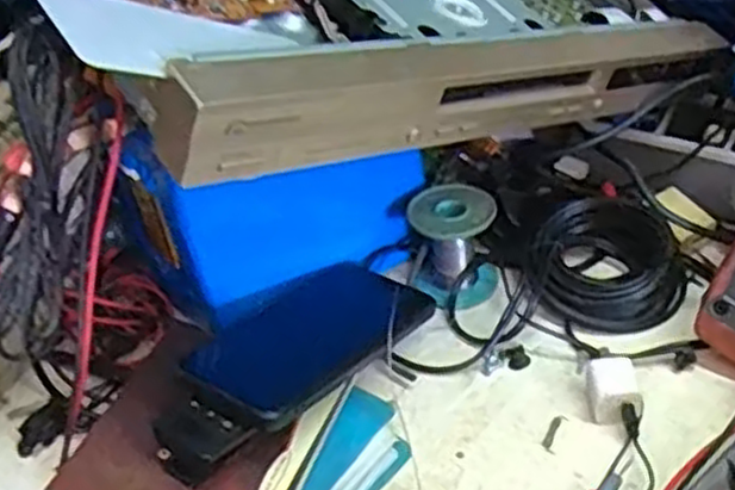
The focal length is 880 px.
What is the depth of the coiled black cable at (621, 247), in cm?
61.0
